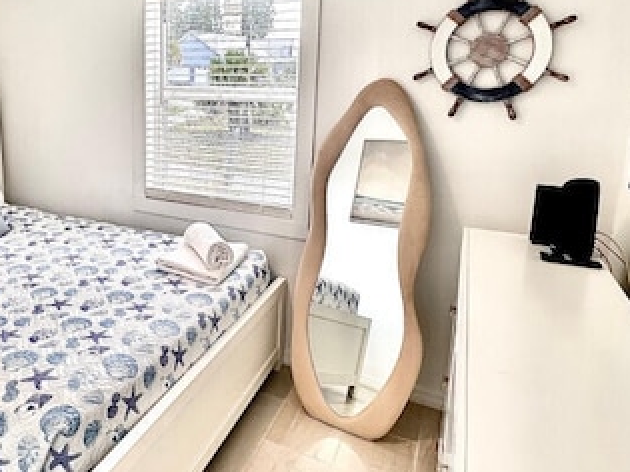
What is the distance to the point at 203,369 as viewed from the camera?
1859 millimetres

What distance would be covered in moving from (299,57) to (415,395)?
1.72 meters

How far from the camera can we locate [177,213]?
111 inches

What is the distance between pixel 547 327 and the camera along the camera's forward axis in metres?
1.53

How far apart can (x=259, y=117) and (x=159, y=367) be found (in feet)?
4.61

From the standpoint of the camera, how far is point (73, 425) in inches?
51.5

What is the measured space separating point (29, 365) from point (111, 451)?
362 mm

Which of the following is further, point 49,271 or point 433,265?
point 433,265

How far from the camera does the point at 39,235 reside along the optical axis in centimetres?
253

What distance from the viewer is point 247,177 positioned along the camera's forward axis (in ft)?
8.76

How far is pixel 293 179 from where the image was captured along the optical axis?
2.59 m

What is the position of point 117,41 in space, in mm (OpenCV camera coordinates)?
(-1147, -1137, 2629)

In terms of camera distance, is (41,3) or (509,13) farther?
(41,3)

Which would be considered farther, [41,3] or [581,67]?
[41,3]

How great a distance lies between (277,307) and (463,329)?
125cm

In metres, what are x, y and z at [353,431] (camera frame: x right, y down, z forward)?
(0.12, 0.82, 2.41)

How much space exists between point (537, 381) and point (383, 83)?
144 cm

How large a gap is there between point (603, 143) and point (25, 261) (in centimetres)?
251

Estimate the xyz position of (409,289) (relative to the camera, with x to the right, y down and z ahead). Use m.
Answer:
(0.36, 0.21, 2.37)

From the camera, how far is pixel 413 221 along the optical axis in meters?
2.31

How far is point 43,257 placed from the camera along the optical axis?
7.38 feet
